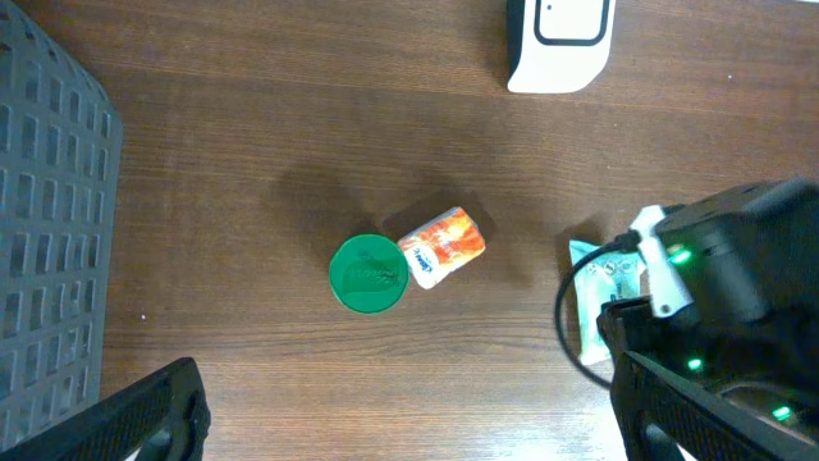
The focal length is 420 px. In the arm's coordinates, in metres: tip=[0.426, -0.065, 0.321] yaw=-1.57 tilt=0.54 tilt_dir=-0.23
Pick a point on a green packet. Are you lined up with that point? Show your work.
Green packet: at (607, 281)
Going straight down, the gripper lands at: (368, 292)
Gap right in the image: about 0.238 m
Gap up in the image: about 0.009 m
Image right, in the arm's axes = (cos(yaw), sin(yaw)) = (cos(-1.57), sin(-1.57)) = (0.001, -1.000)
Image up, in the arm's axes = (-sin(yaw), cos(yaw)) = (1.000, 0.001)
Move = gap right * image right + gap up * image up = 0.238 * (0.001, -1.000) + 0.009 * (1.000, 0.001) = (0.009, -0.238) m
Goal = tip + move = (0.426, -0.065) + (0.009, -0.238) = (0.435, -0.303) m
Length of the move = sqrt(0.009^2 + (-0.238)^2) = 0.238 m
Lined up (within 0.02 m)? 0.238 >= 0.02, so no
